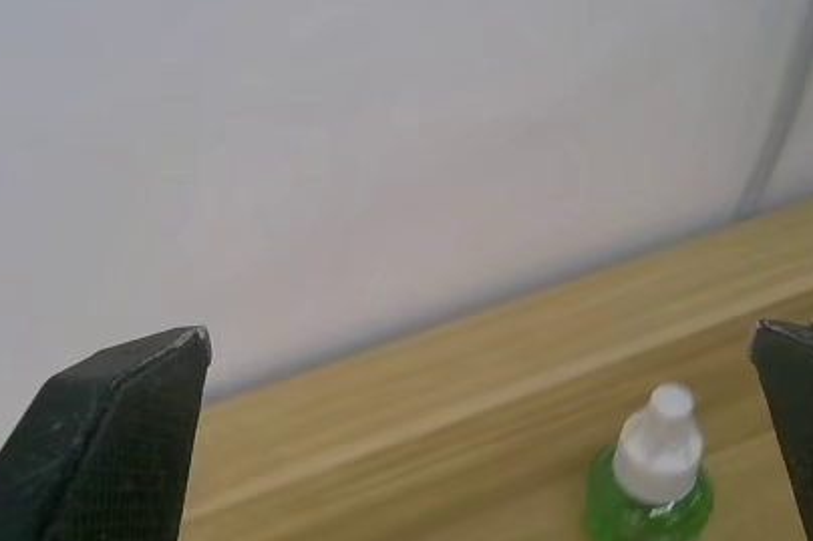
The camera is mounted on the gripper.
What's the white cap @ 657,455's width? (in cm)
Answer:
2.7cm.
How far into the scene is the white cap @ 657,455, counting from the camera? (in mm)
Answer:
270mm.
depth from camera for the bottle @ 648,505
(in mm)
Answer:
282mm.
